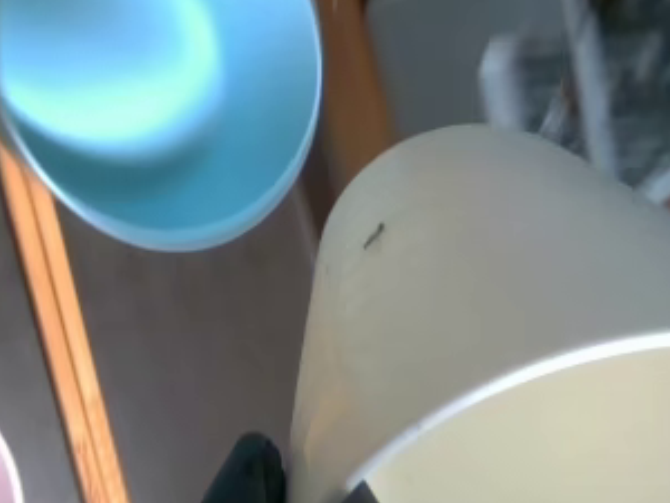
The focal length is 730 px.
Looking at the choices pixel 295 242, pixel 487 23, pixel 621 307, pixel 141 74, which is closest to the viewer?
pixel 621 307

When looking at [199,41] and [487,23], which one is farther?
[487,23]

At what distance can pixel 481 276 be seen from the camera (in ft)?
0.287

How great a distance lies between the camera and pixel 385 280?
0.324 ft

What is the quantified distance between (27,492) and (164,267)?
9.3 centimetres

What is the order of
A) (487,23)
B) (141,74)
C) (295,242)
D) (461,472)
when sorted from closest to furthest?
1. (461,472)
2. (141,74)
3. (487,23)
4. (295,242)

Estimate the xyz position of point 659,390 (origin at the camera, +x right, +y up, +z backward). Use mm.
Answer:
(56, -24, -131)

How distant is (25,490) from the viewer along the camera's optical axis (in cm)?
25.0

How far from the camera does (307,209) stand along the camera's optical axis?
0.318 m

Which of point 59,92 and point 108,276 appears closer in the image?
point 59,92

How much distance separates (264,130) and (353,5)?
0.319ft

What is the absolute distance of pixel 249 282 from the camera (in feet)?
0.990

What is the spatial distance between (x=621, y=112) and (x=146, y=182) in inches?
12.24

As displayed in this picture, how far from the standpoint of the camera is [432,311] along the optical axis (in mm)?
85

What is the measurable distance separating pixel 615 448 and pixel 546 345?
75mm

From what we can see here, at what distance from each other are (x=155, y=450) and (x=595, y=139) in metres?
0.208

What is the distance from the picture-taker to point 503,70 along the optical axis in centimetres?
30.1

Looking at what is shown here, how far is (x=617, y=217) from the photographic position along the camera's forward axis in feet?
0.314

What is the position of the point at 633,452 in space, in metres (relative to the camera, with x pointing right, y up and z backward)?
(0.052, -0.035, -0.133)

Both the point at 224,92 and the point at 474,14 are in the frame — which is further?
the point at 474,14

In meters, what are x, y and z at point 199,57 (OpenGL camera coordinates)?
(-0.052, 0.074, -0.269)

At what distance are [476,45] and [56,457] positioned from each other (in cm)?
22.9

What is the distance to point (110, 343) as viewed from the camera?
26.5cm
